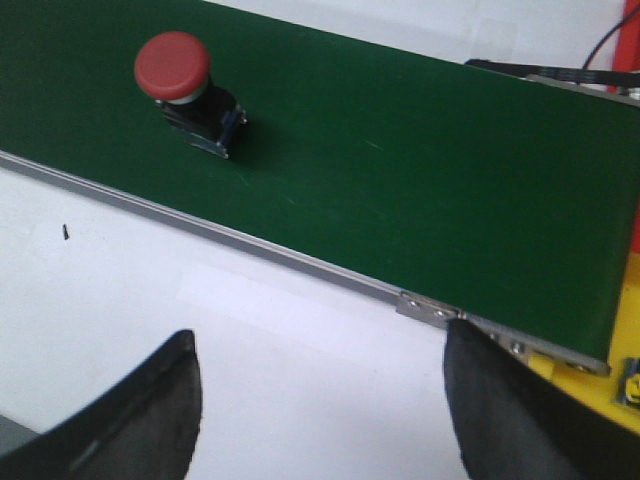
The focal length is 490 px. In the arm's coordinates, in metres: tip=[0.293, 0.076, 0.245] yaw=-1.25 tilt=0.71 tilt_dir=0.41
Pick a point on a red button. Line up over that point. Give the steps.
Red button: pixel (172, 62)
Where the gripper would land: (355, 392)
Error right in the image ≈ -0.076 m
Error up in the image ≈ 0.146 m
Image right, in the arm's axes = (cos(yaw), sin(yaw)) = (cos(-1.25), sin(-1.25)) = (0.315, -0.949)
Image up, in the arm's axes = (-sin(yaw), cos(yaw)) = (0.949, 0.315)
Move = error right * image right + error up * image up = -0.076 * (0.315, -0.949) + 0.146 * (0.949, 0.315) = (0.115, 0.118) m
Target = tip + move = (0.293, 0.076) + (0.115, 0.118) = (0.408, 0.194) m
Length of the move = sqrt(0.115^2 + 0.118^2) = 0.165 m
Lined up before the move (within 0.02 m)? 0.165 >= 0.02, so no
